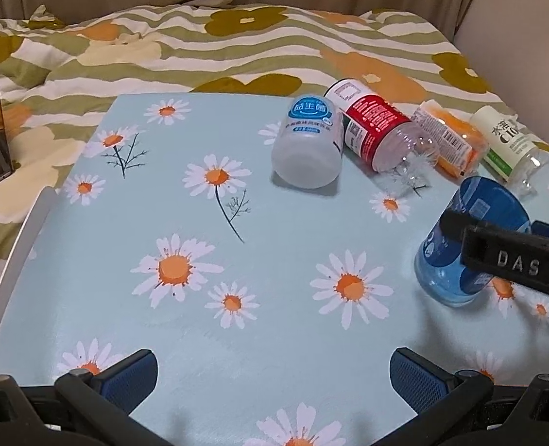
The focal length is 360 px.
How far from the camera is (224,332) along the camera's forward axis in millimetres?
231

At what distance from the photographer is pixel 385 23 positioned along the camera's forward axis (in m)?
1.187

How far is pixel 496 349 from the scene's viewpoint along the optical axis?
9.37 inches

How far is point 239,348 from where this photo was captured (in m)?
0.225

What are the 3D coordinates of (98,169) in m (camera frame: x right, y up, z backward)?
(-0.170, 0.056, -0.321)

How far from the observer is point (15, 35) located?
74.0 centimetres

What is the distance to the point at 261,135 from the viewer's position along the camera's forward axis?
36.9cm

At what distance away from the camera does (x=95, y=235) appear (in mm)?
271

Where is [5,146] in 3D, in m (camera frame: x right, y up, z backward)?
(-0.541, 0.175, -0.576)

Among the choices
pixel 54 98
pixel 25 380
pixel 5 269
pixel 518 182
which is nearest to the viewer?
pixel 25 380

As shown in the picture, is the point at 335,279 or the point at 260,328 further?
the point at 335,279

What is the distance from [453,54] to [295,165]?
1080 millimetres

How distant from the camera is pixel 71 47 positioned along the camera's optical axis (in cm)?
79.9

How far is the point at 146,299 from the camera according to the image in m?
0.240

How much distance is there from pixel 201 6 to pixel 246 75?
2.011 feet

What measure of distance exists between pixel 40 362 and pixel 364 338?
8.78 inches

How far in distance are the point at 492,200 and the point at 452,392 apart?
0.713 ft

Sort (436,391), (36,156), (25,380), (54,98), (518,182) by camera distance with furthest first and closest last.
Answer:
1. (54,98)
2. (36,156)
3. (518,182)
4. (25,380)
5. (436,391)

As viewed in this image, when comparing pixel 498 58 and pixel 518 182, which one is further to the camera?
pixel 498 58

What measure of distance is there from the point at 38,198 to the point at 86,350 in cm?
12.6

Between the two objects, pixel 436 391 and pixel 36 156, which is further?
pixel 36 156

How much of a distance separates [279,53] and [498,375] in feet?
2.742

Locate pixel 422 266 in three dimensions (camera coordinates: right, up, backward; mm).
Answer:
(116, -32, -266)
